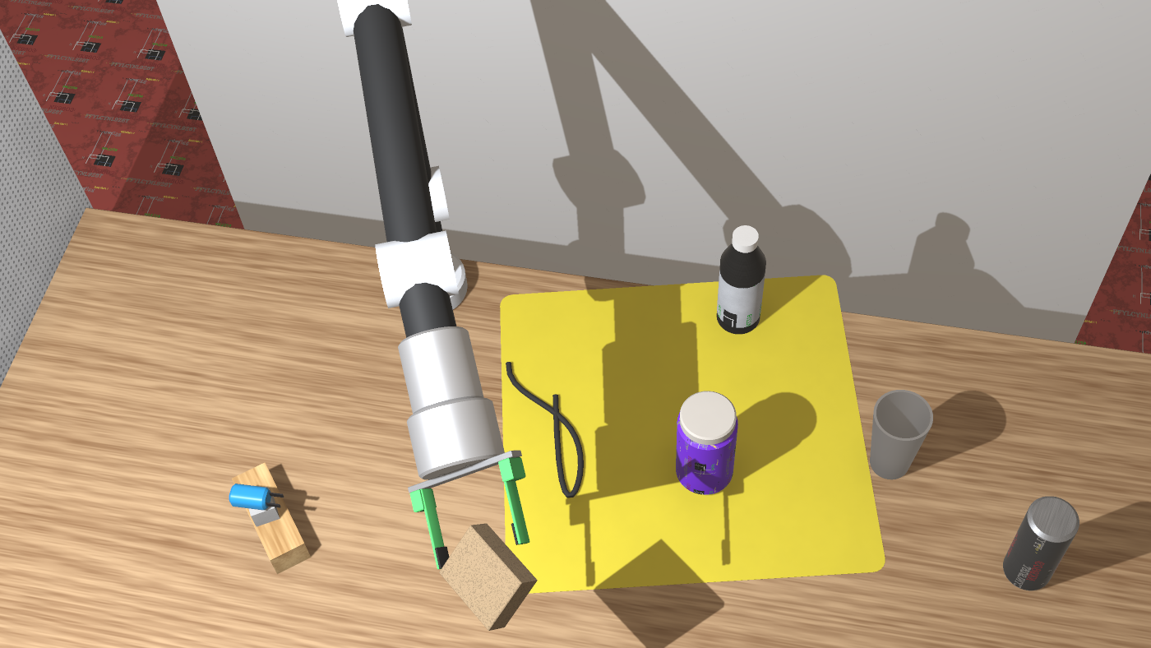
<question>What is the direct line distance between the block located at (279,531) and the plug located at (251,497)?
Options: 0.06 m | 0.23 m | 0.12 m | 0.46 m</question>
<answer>0.06 m</answer>
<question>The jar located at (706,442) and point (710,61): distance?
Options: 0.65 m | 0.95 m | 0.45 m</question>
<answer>0.65 m</answer>
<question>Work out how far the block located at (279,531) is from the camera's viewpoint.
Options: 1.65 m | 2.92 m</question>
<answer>1.65 m</answer>
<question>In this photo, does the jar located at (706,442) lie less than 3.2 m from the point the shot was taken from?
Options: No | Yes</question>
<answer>Yes</answer>
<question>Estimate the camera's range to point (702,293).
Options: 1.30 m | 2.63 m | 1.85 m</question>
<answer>1.85 m</answer>
